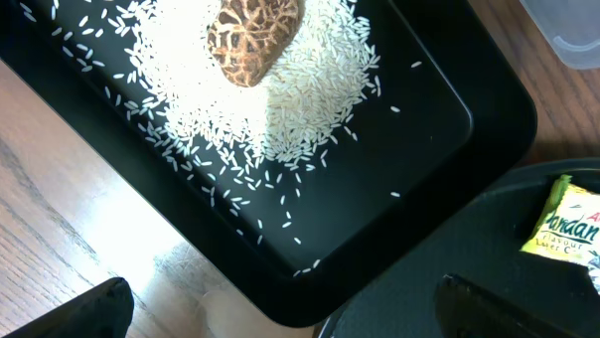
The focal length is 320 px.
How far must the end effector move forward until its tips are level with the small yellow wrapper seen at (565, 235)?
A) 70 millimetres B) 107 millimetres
B)
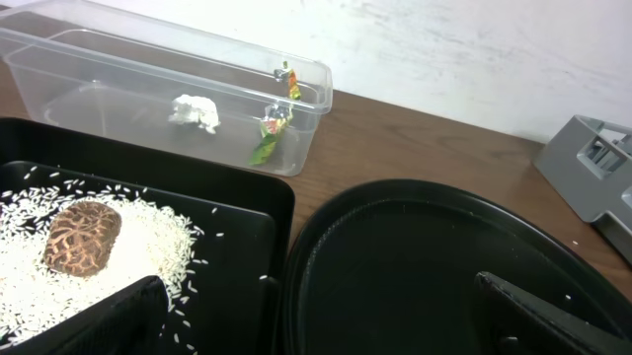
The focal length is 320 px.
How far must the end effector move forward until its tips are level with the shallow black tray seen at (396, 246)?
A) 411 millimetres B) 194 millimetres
B)
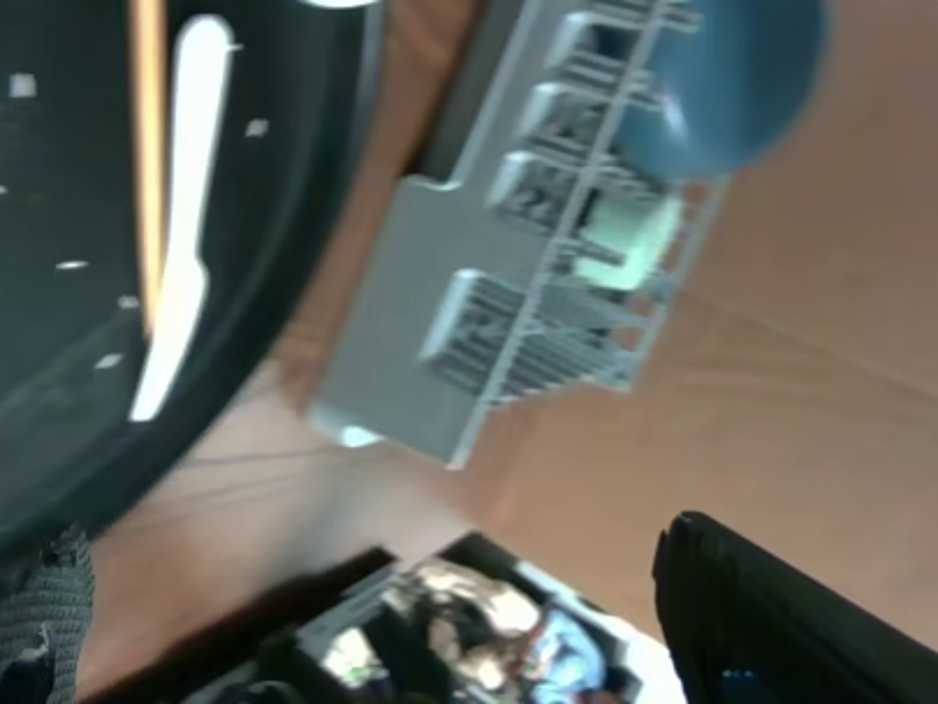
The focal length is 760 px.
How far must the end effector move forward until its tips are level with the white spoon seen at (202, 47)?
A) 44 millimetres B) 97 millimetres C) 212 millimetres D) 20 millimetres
C)
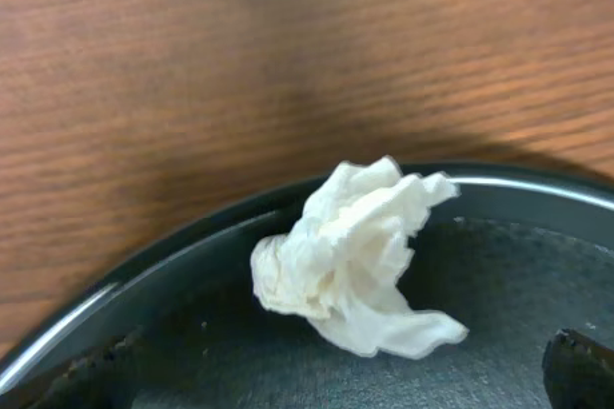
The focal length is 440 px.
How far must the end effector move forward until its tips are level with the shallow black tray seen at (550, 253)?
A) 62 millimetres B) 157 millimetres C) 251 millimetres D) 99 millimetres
A)
